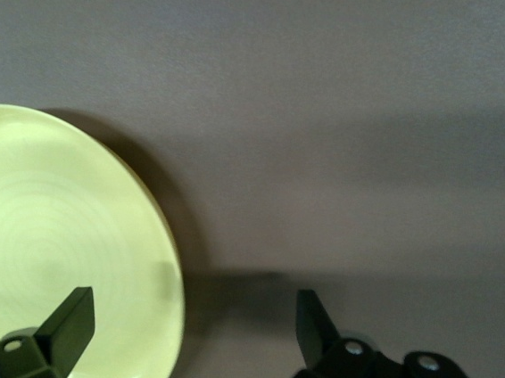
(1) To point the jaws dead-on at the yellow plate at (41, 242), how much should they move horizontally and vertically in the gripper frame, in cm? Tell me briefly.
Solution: Go 8.9 cm left and 1.8 cm up.
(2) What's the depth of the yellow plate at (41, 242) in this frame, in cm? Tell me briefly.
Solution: Approximately 19.0 cm.
